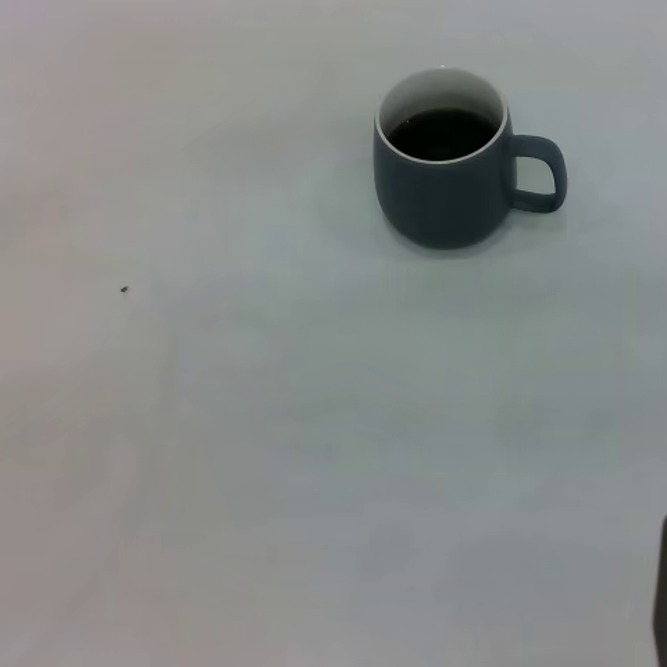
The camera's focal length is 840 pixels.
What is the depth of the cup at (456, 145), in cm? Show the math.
Real size ~ 11.1 cm
Edges: (425, 71), (492, 231)
Apparent size = sqrt((492 - 425)**2 + (231 - 71)**2) = 173 px
Distance from the camera = focal length * real size / apparent size = 840 * 11.1 / 173 = 53.9 cm
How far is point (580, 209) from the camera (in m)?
0.587
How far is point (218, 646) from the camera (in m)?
0.449
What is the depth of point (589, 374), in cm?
52.4
